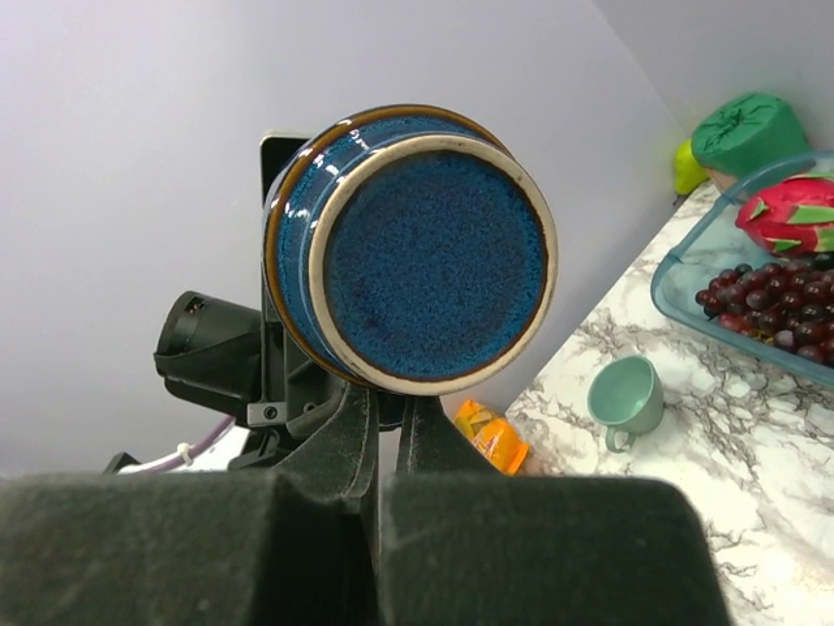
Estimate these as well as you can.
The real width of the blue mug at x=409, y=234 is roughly 0.059 meters.
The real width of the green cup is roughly 0.083 meters.
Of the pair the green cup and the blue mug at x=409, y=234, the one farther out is the green cup.
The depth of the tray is 0.648 meters.
